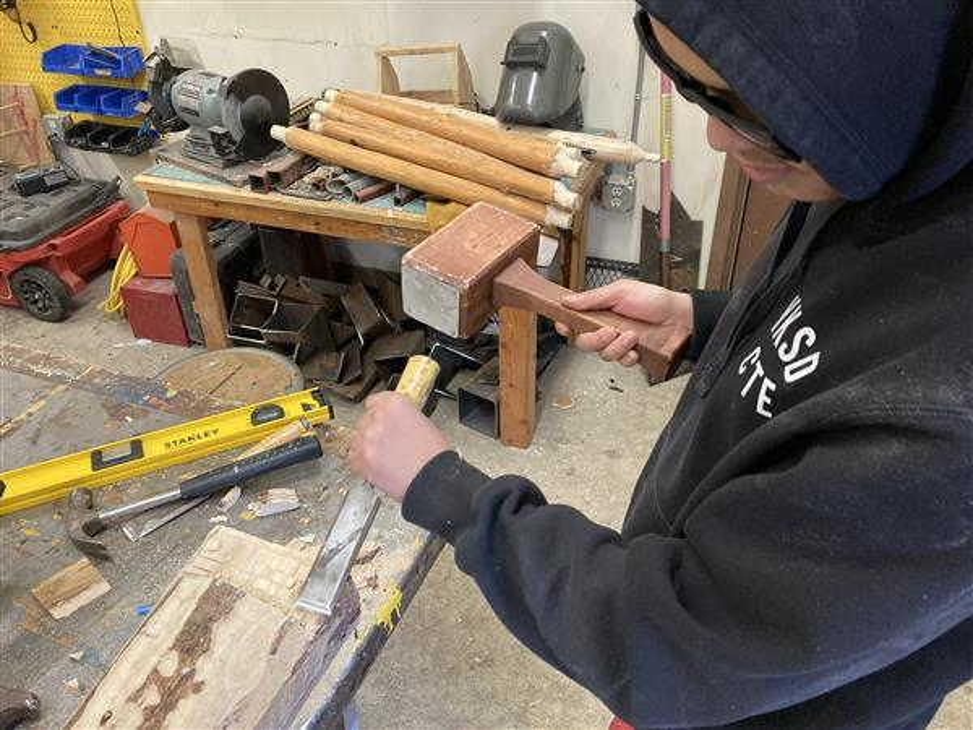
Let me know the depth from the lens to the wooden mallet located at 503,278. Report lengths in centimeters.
Approximately 116.6 centimeters
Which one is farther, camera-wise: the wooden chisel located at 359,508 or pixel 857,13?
The wooden chisel located at 359,508
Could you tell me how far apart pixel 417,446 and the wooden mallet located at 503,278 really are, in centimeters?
Approximately 28.3 centimeters
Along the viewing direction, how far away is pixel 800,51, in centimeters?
Approximately 73.9 centimeters
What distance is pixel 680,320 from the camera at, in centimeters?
Approximately 111.6 centimeters
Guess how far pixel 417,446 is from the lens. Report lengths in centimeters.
Approximately 96.4 centimeters
